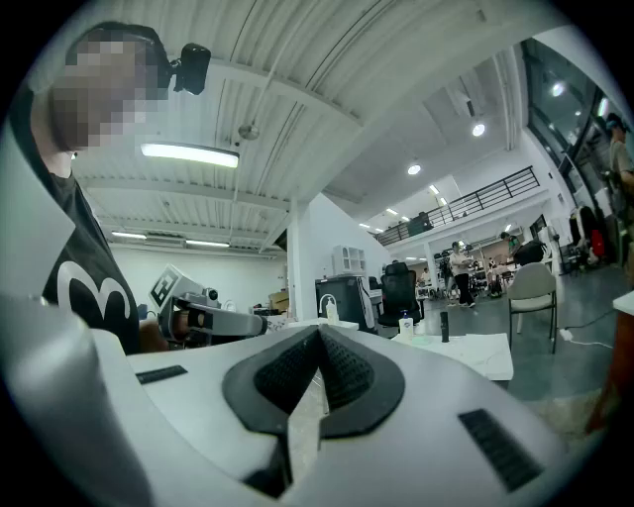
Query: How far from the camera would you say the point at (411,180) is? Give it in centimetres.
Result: 552 cm
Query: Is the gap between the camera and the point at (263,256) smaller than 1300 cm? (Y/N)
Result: Y
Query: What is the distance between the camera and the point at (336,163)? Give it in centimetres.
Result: 174 cm
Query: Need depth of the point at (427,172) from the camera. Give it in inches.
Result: 195 in
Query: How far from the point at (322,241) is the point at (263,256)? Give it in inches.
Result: 115 in
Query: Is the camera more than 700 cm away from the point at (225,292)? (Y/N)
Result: N
